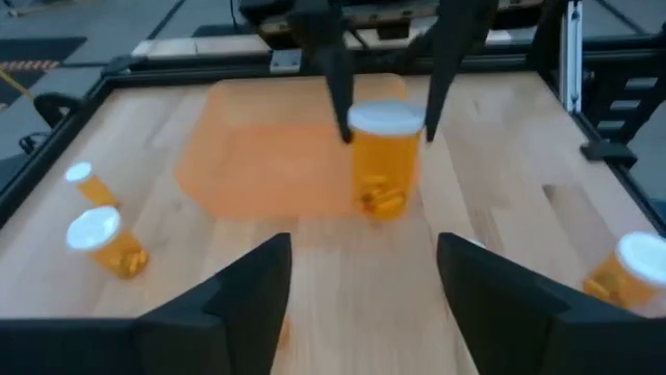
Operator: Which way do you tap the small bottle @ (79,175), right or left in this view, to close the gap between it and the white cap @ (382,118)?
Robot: right
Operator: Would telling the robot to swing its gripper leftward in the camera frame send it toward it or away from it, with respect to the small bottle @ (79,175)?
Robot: toward it
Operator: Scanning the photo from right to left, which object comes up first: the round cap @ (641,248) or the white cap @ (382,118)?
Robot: the round cap
